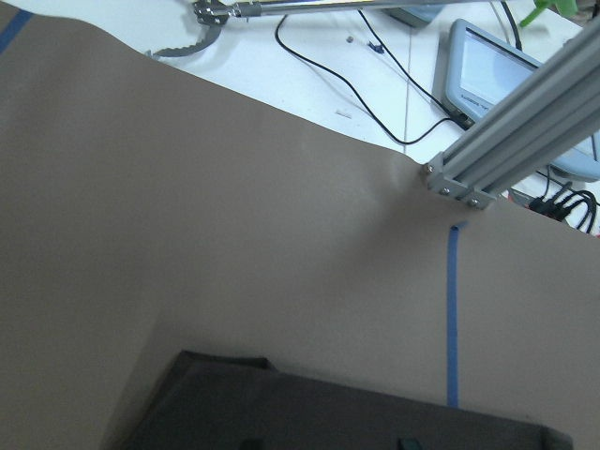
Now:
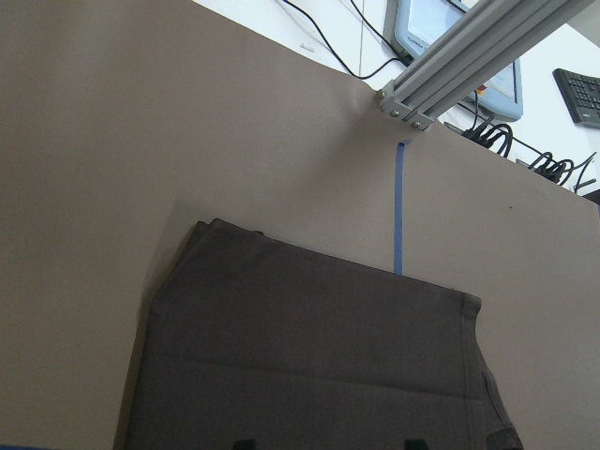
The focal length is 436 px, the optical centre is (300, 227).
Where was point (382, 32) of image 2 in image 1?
[430, 91]
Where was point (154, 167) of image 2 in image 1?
[134, 279]
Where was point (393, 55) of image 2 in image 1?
[444, 115]
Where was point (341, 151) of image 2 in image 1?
[376, 242]
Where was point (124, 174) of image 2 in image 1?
[94, 292]
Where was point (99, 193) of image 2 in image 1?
[59, 319]
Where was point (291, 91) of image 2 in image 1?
[314, 172]
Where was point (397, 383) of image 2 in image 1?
out of view
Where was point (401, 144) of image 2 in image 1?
[454, 228]
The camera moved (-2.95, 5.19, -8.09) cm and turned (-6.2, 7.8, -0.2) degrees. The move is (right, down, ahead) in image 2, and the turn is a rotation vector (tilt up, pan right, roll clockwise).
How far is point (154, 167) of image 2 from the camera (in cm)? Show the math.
In image 1: (134, 279)
Lens distortion: small
With the camera's turn undone = (134, 279) rotated by (6.2, -7.8, 0.2) degrees = (63, 233)
Parallax in x = 63 - 154 = -91 px
Pixels from centre = 63 - 300 = -237 px
Depth = (focal length · move right - pixels from centre · move ahead) / parallax = (436 · (-2.95) - (-237) · (-8.09)) / (-91) = (-1286.2 - 1917.33) / (-91) = -3203.53 / (-91) = 35.2 cm
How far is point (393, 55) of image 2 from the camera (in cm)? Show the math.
In image 1: (444, 115)
Lens distortion: small
With the camera's turn undone = (444, 115) rotated by (6.2, -7.8, 0.2) degrees = (385, 68)
Parallax in y = 68 - 55 = 13 px
Pixels from centre = 68 - 227 = -159 px
Depth = (focal length · move down - pixels from centre · move ahead) / parallax = (436 · 5.19 - (-159) · (-8.09)) / 13 = (2262.84 - 1286.31) / 13 = 976.53 / 13 = 75.1 cm
